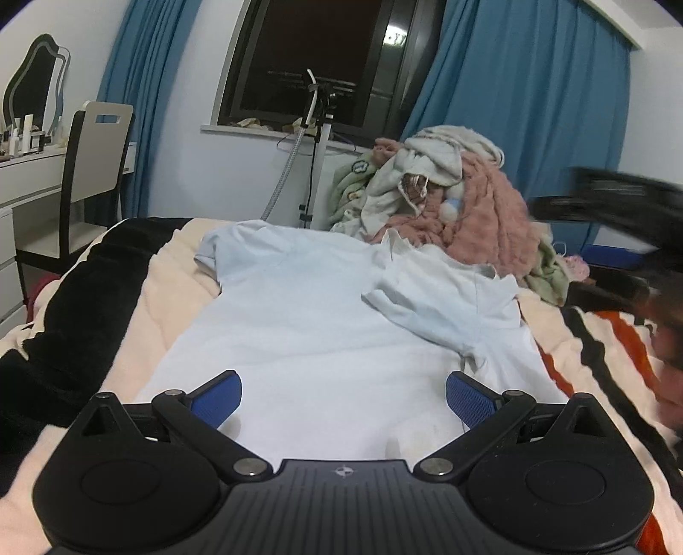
Prompt: What is the distance between the camera and point (x=245, y=343)?
Response: 26.9 cm.

Prompt: So how much further back is point (x=255, y=338) than point (x=112, y=363), then?
Response: 7.5 cm.

Prompt: Where along the depth axis is point (x=340, y=315), counting from the camera?
Response: 35.4 cm.

